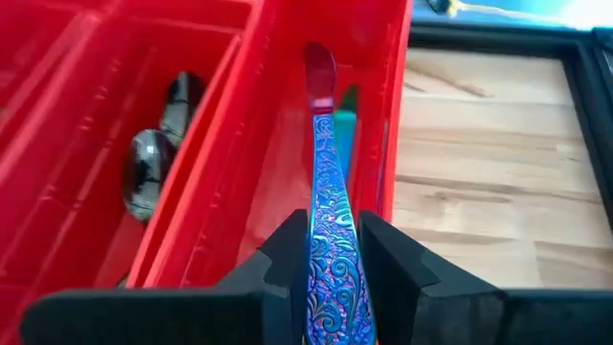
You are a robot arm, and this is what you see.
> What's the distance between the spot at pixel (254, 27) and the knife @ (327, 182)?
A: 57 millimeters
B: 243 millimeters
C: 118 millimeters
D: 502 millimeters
C: 118 millimeters
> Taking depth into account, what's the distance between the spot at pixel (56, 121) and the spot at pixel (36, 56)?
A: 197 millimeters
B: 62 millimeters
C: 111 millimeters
C: 111 millimeters
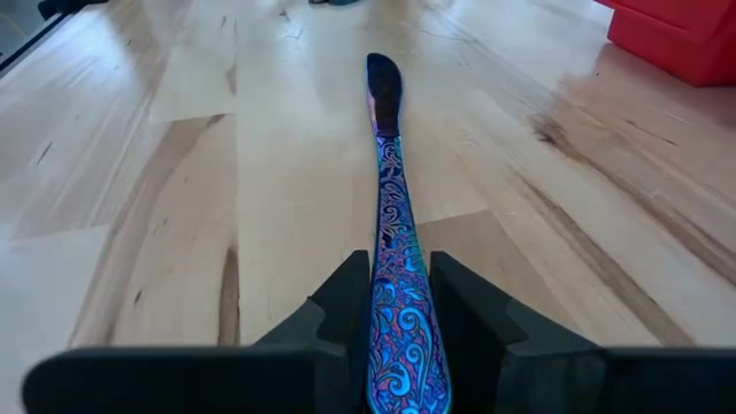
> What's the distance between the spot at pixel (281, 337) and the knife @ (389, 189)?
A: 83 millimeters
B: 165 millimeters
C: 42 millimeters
A: 83 millimeters
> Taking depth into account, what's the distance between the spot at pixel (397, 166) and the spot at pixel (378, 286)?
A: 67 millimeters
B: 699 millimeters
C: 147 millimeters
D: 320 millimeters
A: 67 millimeters
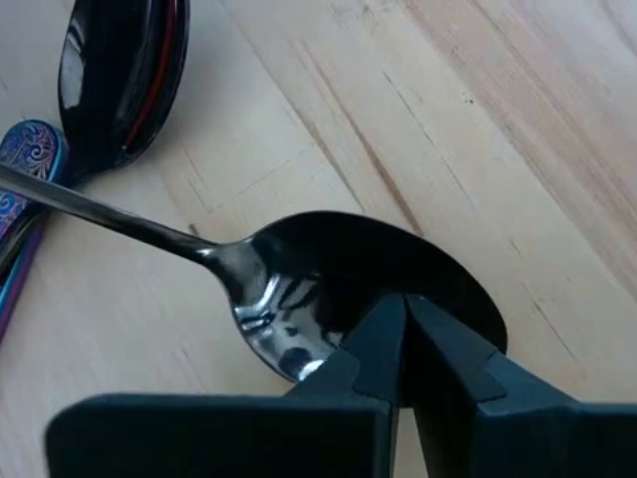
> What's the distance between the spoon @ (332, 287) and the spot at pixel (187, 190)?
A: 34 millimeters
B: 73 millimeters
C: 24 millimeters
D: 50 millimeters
D: 50 millimeters
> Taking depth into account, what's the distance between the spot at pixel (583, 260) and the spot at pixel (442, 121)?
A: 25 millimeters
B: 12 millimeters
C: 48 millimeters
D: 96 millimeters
C: 48 millimeters
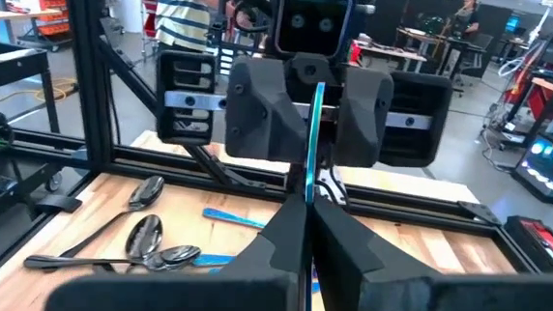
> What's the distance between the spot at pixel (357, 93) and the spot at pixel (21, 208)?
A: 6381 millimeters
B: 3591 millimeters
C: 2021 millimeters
C: 2021 millimeters
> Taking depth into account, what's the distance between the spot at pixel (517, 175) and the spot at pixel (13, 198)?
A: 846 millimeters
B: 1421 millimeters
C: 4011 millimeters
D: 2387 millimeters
C: 4011 millimeters
